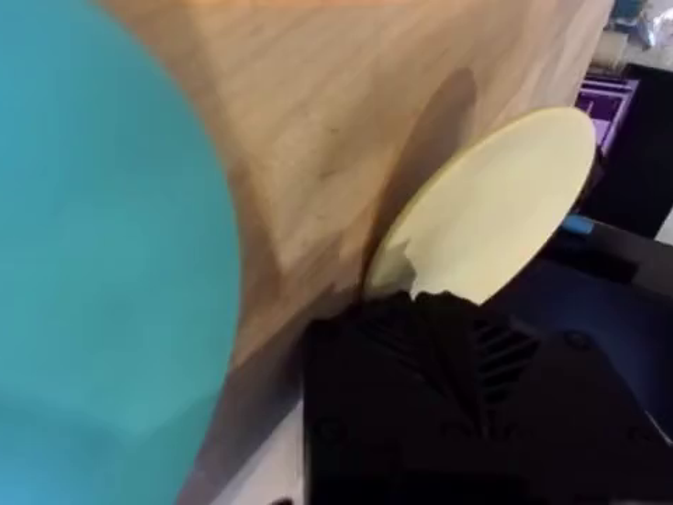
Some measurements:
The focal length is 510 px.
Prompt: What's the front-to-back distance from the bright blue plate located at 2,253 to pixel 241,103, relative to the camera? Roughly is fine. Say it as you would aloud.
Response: Thirty-five millimetres.

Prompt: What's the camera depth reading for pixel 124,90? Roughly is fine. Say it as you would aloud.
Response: Fifty-two millimetres.

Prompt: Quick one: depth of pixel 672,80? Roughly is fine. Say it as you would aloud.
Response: One thousand seven hundred forty-two millimetres.

